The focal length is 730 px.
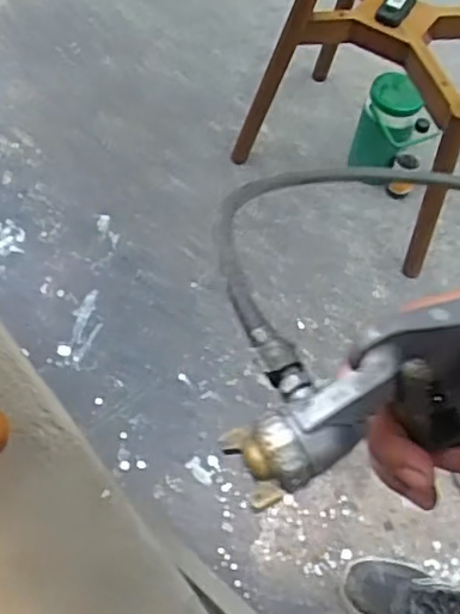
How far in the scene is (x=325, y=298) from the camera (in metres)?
1.55

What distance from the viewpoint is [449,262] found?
162.8cm

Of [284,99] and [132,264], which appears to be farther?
[284,99]

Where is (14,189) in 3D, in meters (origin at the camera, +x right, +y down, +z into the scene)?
(-0.490, -0.269, 1.663)

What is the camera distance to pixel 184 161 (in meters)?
1.75

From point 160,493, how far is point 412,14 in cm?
102.1

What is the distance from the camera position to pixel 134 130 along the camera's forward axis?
178.1cm

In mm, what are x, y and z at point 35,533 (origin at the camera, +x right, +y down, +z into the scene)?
(-217, 251, 842)

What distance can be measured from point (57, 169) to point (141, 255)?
324 mm

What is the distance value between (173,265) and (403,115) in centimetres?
58.9

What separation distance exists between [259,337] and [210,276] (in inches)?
49.51

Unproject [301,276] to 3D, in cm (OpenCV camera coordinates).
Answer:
(15.7, -6.8, 159.4)

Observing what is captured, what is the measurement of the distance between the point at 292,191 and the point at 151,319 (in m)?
0.45

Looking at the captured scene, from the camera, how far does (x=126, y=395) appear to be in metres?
1.41

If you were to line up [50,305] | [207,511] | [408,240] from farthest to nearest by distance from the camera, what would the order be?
[408,240]
[50,305]
[207,511]

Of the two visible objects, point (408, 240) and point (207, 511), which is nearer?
point (207, 511)

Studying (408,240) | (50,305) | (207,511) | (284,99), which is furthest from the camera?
(284,99)

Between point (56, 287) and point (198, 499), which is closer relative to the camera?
point (198, 499)

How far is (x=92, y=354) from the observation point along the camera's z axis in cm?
145.3

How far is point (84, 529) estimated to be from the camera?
849 millimetres

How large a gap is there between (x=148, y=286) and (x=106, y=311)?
0.10 meters

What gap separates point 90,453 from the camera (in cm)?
90.2

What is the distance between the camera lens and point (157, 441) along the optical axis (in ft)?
4.48
